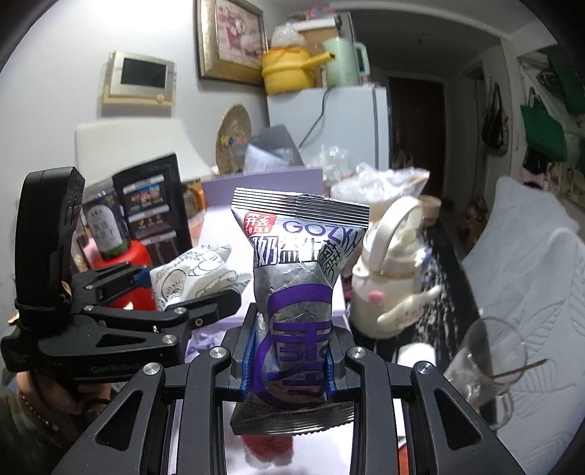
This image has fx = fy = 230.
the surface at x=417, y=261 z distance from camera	0.223 meters
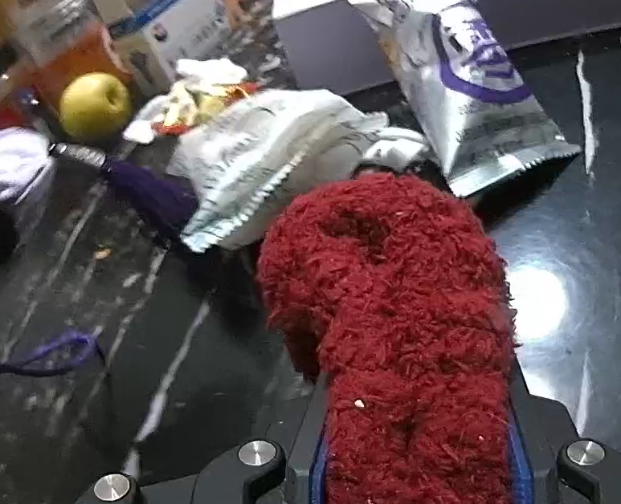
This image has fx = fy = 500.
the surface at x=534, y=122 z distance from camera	0.179 meters
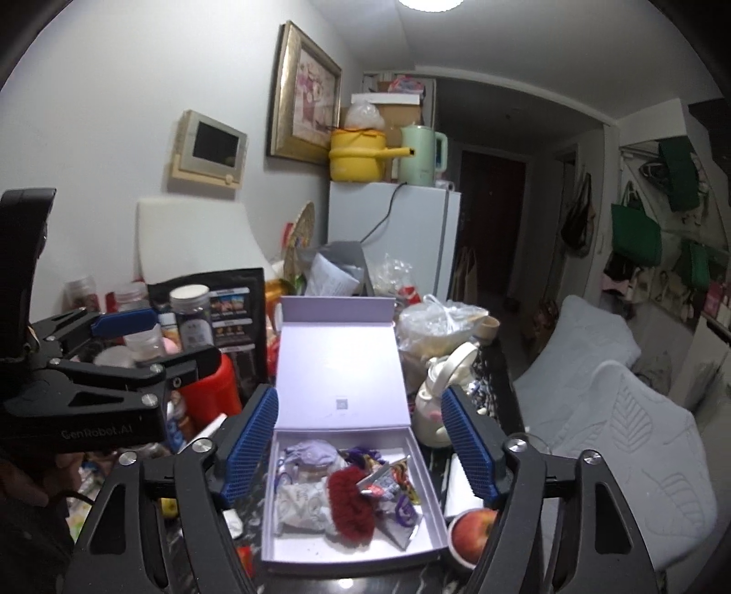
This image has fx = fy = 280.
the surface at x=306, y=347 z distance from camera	0.514 meters
